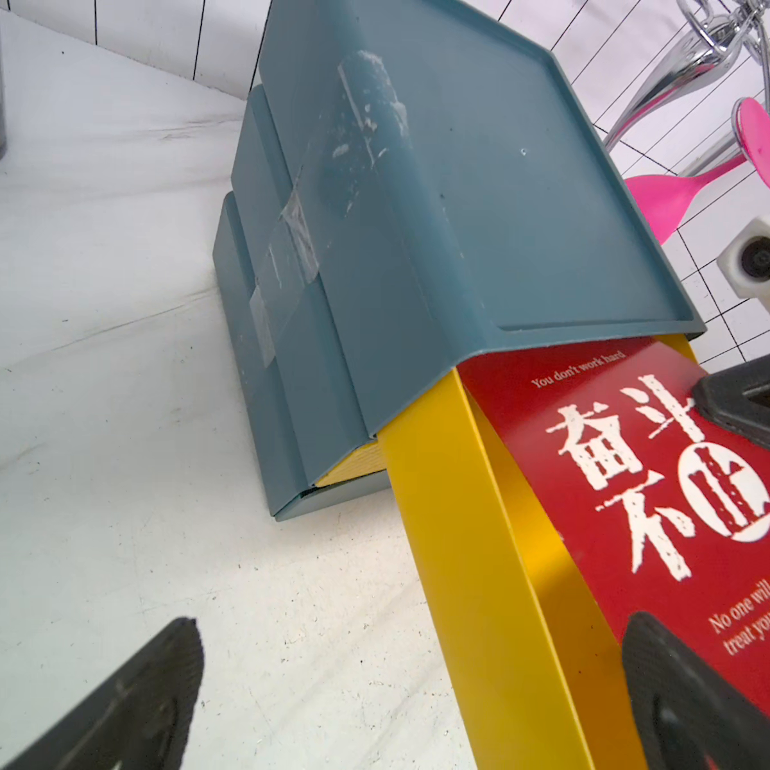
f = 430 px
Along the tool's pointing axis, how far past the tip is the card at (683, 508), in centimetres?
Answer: 5.3 centimetres
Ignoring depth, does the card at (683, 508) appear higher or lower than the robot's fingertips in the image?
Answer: higher
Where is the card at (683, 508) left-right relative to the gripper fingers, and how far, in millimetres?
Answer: 97 millimetres right
